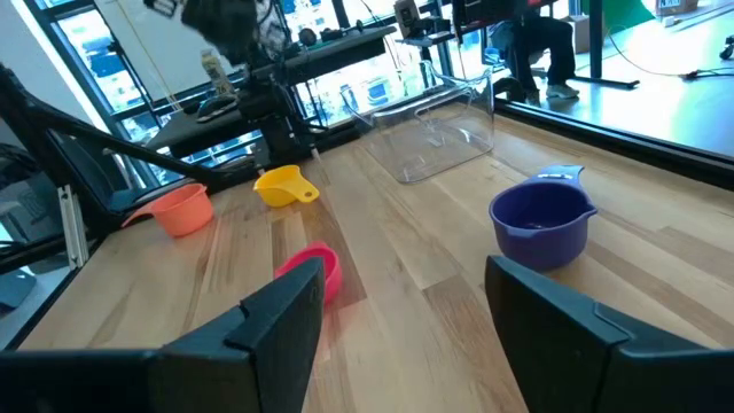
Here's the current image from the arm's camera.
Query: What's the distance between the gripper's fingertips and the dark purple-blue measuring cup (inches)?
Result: About 10.4 inches
